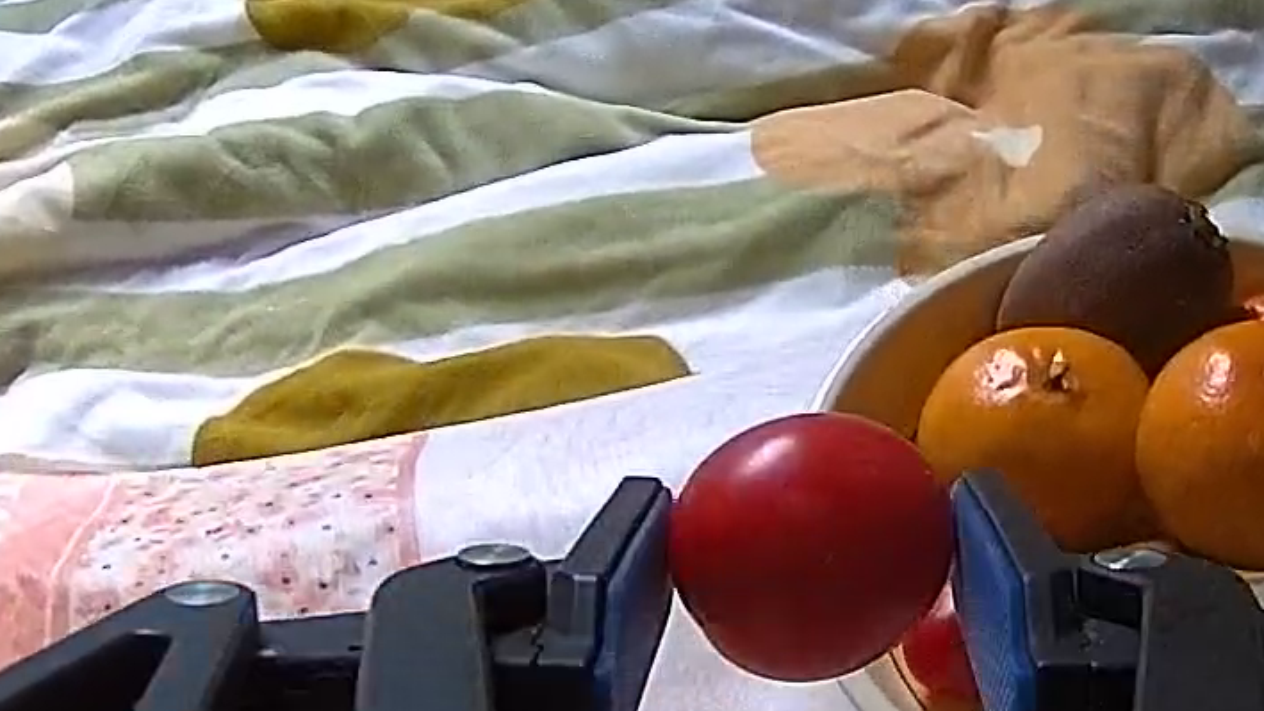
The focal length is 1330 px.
[request] If I pad the canvas so the kiwi ends up centred, which side needs the extra padding, left or right?
[reply] Right.
[request] If you read the photo like a line of Hebrew text, does the kiwi come before or after the middle?
[reply] Before.
[request] Does the red tomato near (812, 533) fail to be nearer the lens than the kiwi?
[reply] No.
[request] If the camera moved only as far as the kiwi is away, would it still fall short of the red tomato near (812, 533)?
[reply] No.
